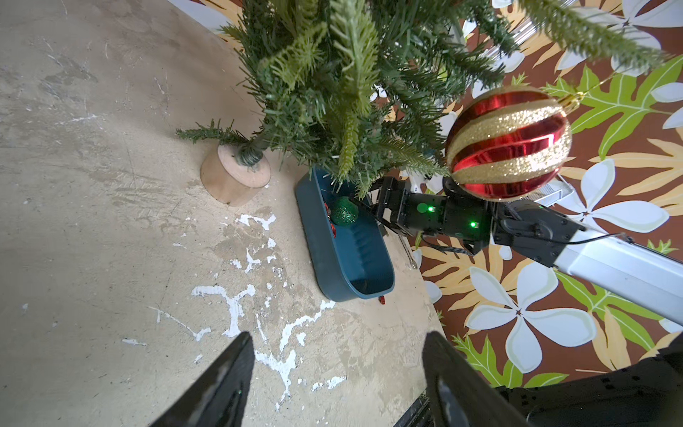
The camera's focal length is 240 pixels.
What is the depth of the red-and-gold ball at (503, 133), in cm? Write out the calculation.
Physical span ≈ 7.4 cm
Edges: (483, 94), (532, 190)
Span in pixels = √((532 − 483)² + (190 − 94)²) = 108 px
Depth = focal length × physical span / span in pixels = 240 × 7.4 / 108 = 16.4 cm
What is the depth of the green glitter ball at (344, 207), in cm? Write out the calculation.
Physical span ≈ 5.5 cm
Edges: (344, 196), (344, 225)
Span in pixels = 225 − 196 = 29 px
Depth = focal length × physical span / span in pixels = 240 × 5.5 / 29 = 45.5 cm
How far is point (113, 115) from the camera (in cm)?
26.2
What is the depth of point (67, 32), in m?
0.264
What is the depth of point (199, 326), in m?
0.236
